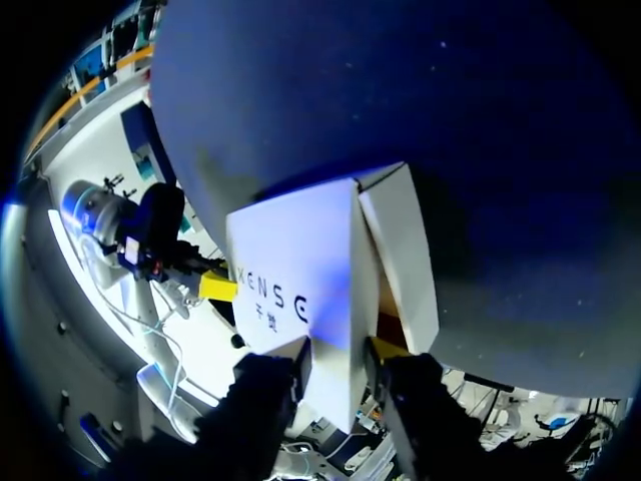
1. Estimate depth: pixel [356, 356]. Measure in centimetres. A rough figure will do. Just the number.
10
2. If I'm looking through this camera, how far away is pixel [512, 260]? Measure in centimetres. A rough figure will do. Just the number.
8
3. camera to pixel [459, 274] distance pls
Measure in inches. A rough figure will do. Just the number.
4
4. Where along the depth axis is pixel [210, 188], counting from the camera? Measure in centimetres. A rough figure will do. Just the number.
32
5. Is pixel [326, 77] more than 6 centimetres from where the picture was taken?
Yes.
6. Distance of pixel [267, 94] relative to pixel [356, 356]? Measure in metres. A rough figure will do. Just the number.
0.18
